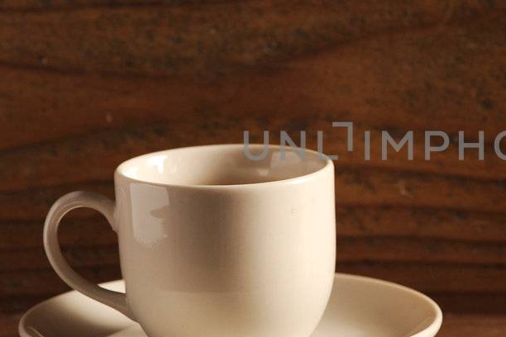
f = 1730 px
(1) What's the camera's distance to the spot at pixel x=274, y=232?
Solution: 48.0 centimetres.
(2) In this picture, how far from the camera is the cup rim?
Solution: 47.3 centimetres.
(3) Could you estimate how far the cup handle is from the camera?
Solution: 51.4 centimetres.
